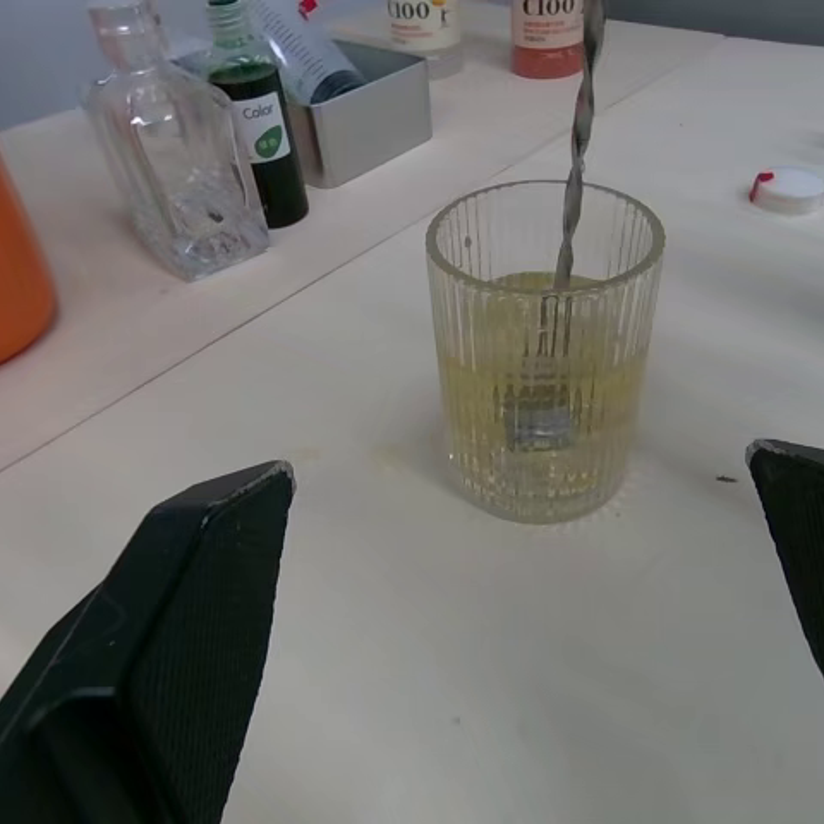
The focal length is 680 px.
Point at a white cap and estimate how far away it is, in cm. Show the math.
Position in the image: (790, 191)
Edges: (752, 184), (822, 198)
Size in the image = √((822 − 752)² + (198 − 184)²) = 71 px
Real size ≈ 3.9 cm
Depth = focal length × real size / size in the image = 680 × 3.9 / 71 = 37.4 cm
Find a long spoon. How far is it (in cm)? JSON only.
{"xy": [572, 191], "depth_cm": 22.3}
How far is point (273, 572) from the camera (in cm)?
9.2
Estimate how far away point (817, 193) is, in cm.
37.3
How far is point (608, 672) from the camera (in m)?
0.193
